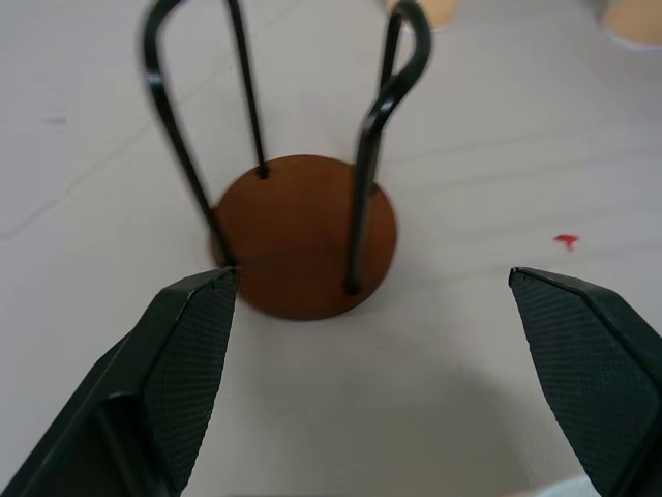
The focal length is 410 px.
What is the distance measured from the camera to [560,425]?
0.082 meters

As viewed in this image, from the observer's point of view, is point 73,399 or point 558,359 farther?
point 558,359

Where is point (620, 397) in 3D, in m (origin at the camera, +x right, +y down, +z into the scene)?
(0.047, 0.024, 0.065)

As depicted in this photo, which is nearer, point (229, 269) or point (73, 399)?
point (73, 399)

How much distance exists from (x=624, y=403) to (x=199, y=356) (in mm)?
73

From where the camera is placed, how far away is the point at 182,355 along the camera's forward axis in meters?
0.070

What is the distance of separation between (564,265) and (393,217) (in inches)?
3.81

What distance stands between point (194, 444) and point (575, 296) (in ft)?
0.254

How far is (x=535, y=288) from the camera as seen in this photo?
0.094m

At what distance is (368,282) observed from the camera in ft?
0.722

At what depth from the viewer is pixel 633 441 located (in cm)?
6.2

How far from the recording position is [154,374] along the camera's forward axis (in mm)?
61

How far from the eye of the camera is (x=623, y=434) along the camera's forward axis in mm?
64

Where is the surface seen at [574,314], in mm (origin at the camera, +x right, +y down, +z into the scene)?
(47, 12, 78)

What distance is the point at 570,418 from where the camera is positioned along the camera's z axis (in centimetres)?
7.9

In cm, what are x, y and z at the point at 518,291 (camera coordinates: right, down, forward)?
(4.8, 1.0, 10.3)

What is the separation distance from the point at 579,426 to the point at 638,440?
1.5cm

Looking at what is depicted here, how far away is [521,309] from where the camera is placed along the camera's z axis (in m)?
0.101

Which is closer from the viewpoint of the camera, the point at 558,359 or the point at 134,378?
the point at 134,378

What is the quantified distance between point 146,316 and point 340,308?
14.7cm
